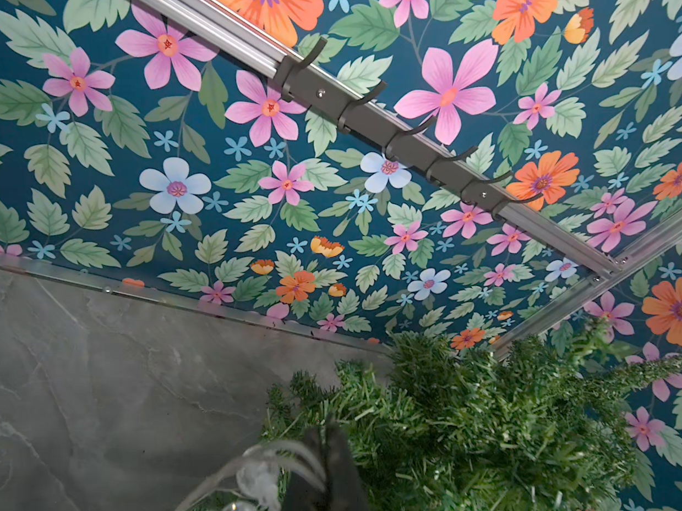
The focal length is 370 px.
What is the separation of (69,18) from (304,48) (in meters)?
0.230

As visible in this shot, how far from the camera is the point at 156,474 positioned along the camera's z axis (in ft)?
1.447

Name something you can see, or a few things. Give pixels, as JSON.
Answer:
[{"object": "string light", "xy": [246, 477]}]

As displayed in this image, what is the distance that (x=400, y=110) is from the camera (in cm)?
47.8

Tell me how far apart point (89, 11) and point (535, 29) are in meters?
0.483

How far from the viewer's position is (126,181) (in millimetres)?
468

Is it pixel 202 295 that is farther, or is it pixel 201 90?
pixel 202 295

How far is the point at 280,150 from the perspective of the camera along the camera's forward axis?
1.597ft

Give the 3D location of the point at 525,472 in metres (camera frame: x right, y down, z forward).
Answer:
(0.131, 0.144, 0.275)

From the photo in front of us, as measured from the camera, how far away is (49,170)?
0.436m

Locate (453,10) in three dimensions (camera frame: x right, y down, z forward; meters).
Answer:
(0.124, -0.256, 0.401)

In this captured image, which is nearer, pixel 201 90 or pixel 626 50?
pixel 201 90

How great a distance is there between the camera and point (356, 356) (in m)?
0.777

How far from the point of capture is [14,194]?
44.6cm

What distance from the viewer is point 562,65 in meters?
0.473

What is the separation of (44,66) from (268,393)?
492 millimetres

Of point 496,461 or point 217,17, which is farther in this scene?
point 217,17

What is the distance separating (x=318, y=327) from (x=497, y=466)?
1.719ft
